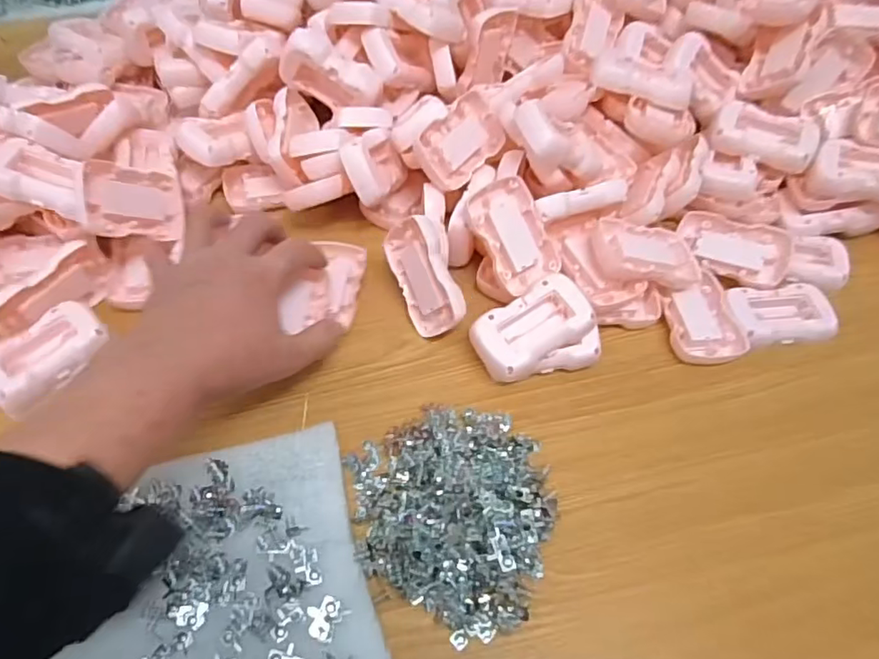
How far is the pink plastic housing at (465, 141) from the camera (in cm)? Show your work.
Endpoints: (425, 175), (494, 112)
True size ≈ 7.8 cm
Size in the image = sqrt((494 - 425)^2 + (175 - 112)^2) = 93 px
Focal length ≈ 580 px
Distance = focal length * true size / size in the image = 580 * 7.8 / 93 = 48.6 cm
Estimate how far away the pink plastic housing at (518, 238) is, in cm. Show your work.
Endpoints: (487, 185), (533, 286)
True size ≈ 8.9 cm
Size in the image = sqrt((533 - 487)^2 + (286 - 185)^2) = 111 px
Distance = focal length * true size / size in the image = 580 * 8.9 / 111 = 46.5 cm
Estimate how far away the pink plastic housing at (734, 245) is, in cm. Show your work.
Endpoints: (676, 229), (791, 256)
True size ≈ 10.2 cm
Size in the image = sqrt((791 - 676)^2 + (256 - 229)^2) = 118 px
Distance = focal length * true size / size in the image = 580 * 10.2 / 118 = 50.1 cm
